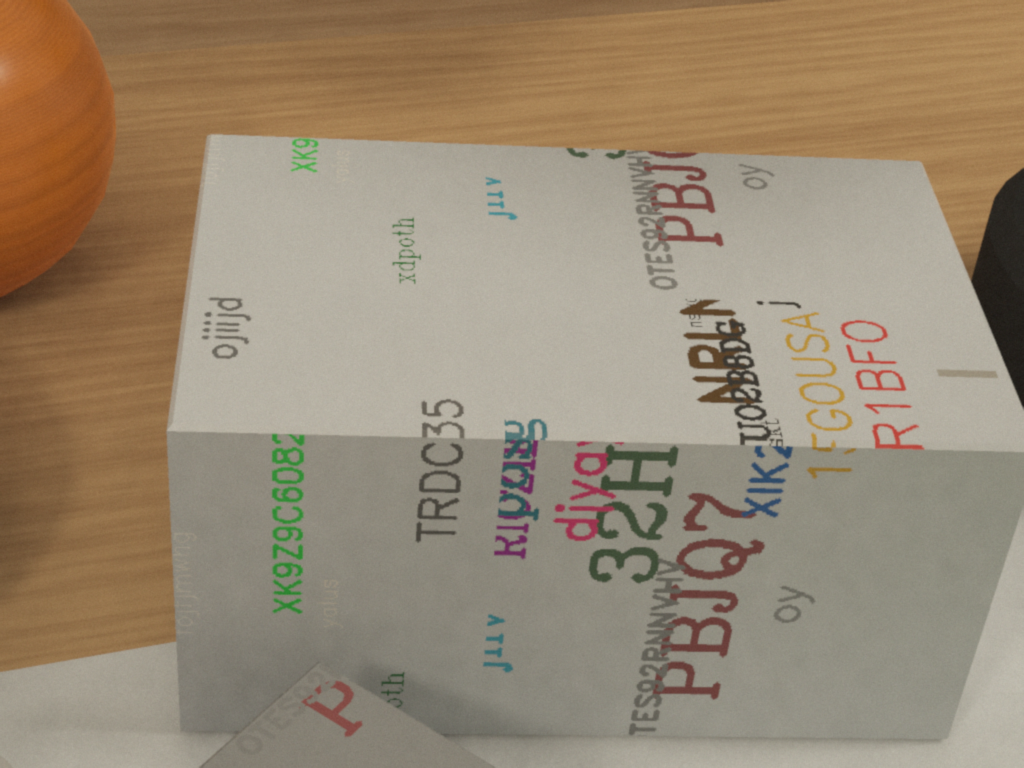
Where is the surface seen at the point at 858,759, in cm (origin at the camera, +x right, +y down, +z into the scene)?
(5.7, 6.2, 31.5)

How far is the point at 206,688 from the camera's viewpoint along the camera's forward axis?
0.30 metres

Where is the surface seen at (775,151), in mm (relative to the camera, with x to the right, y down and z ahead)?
(64, -57, 468)

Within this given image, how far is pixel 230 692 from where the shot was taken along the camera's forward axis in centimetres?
30.3

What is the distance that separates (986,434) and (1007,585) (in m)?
0.08

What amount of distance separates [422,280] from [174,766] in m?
0.09

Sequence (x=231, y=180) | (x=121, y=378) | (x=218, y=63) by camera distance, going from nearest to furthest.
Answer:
(x=231, y=180) → (x=121, y=378) → (x=218, y=63)

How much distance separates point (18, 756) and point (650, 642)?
0.10 meters

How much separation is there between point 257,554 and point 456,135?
0.651 feet

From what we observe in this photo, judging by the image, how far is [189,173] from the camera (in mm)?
440

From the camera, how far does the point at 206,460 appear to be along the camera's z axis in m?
0.27

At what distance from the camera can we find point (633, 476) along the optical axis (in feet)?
0.92

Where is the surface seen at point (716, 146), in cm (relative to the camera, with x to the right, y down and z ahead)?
(5.0, -5.8, 46.8)

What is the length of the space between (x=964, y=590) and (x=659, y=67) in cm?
23.2

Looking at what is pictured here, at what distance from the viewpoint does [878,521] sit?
0.943 ft

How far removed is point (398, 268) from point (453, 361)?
25mm

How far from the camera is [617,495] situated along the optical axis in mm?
281

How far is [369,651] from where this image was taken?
0.981 ft

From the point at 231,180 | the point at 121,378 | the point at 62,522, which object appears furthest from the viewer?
the point at 121,378

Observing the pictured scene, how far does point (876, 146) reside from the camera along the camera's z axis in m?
0.47

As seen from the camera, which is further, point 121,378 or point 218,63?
point 218,63

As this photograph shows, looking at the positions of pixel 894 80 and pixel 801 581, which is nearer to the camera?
pixel 801 581
